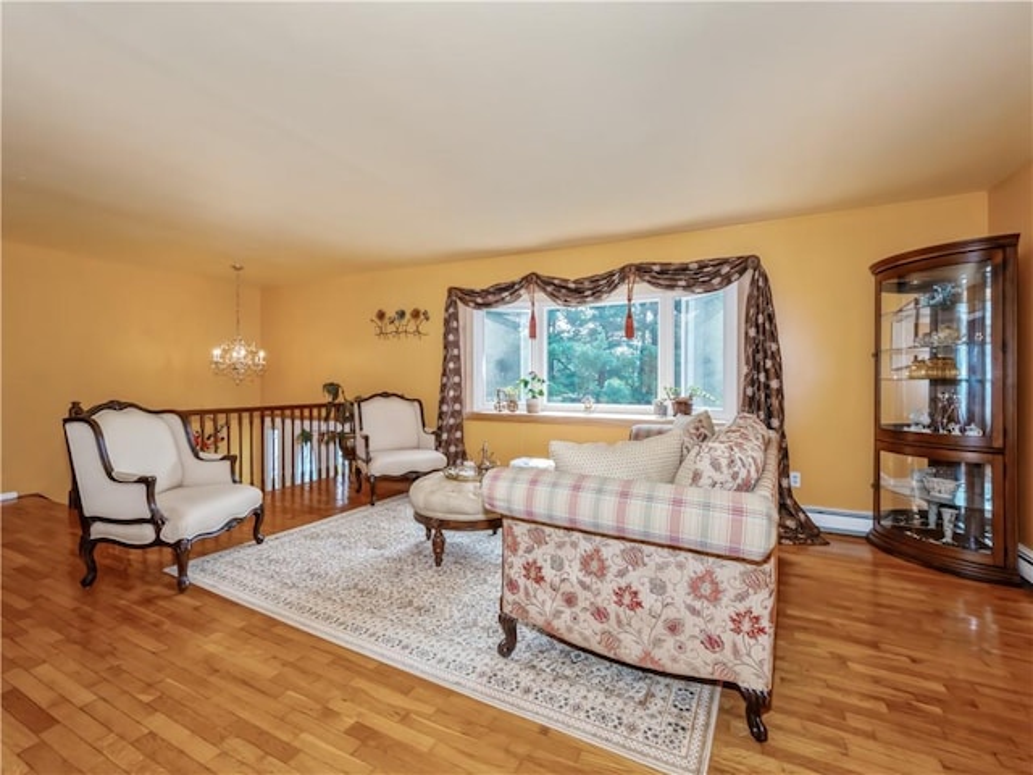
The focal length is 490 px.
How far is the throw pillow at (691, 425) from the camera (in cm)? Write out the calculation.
Opposite edges: (674, 427), (712, 417)
Real size ~ 23.9 cm
Apparent size = sqrt((712 - 674)**2 + (427 - 417)**2) = 39 px
Distance = focal length * real size / apparent size = 490 * 23.9 / 39 = 300.3 cm
